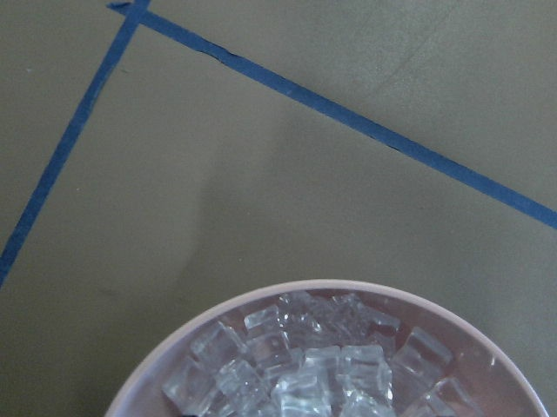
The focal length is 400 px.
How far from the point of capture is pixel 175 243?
0.262 metres

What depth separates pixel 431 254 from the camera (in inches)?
10.33

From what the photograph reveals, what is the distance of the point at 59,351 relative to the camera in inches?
10.28

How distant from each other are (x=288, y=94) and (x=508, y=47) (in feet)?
0.487

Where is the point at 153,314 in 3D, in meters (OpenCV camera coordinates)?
(-0.082, 0.070, 0.261)

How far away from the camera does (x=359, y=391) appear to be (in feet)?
0.665

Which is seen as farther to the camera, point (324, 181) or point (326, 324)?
point (324, 181)

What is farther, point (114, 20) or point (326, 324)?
point (114, 20)

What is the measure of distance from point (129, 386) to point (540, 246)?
0.841 ft

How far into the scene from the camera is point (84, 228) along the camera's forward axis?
0.262m

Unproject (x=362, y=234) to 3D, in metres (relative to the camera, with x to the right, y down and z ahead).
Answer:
(0.054, 0.018, 0.262)

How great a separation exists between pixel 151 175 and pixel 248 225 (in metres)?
0.071

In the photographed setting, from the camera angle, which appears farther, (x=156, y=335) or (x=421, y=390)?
(x=156, y=335)

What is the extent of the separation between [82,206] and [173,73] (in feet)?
0.346

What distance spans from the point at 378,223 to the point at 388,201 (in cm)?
1.6

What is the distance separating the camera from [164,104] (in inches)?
10.37

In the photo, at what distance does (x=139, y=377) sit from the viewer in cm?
16.5

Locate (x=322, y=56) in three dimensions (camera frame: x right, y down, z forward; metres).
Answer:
(0.028, -0.099, 0.264)

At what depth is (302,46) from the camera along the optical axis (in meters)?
0.264

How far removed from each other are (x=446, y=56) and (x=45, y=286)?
0.302m

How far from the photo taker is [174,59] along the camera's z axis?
0.865 feet
